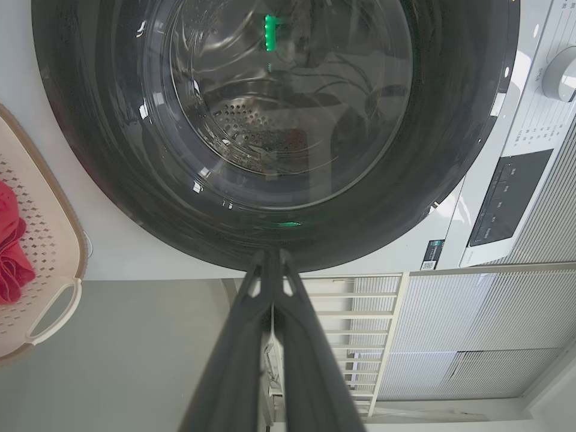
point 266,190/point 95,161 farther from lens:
point 266,190
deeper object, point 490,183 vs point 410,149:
point 490,183
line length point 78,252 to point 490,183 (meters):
0.57
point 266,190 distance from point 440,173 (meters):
0.21
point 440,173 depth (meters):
0.32
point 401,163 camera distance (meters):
0.34
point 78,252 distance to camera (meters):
0.40
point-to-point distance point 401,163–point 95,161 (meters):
0.34
